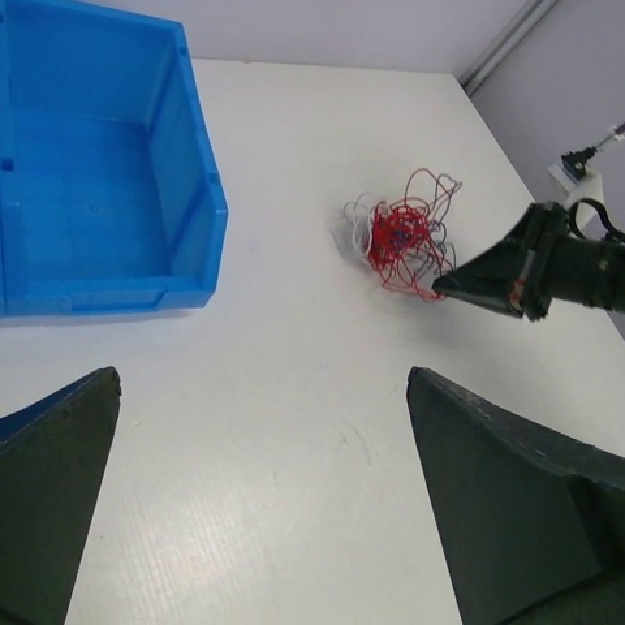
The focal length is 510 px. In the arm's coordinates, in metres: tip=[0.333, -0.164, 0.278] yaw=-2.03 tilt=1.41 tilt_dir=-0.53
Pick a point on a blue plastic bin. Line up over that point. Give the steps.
Blue plastic bin: at (115, 207)
Where the gripper would land: (118, 512)
Error right in the image ~ -0.041 m
Error up in the image ~ 0.261 m
Image right, in the arm's axes = (cos(yaw), sin(yaw)) = (cos(-2.03), sin(-2.03)) = (-0.443, -0.896)
Image up, in the arm's axes = (-sin(yaw), cos(yaw)) = (0.896, -0.443)
Move = error right * image right + error up * image up = -0.041 * (-0.443, -0.896) + 0.261 * (0.896, -0.443) = (0.252, -0.079) m
Target = tip + move = (0.333, -0.164) + (0.252, -0.079) = (0.585, -0.243) m
Distance to move = sqrt(0.252**2 + (-0.079)**2) = 0.264 m
Already lined up (within 0.02 m)? 0.264 >= 0.02, so no
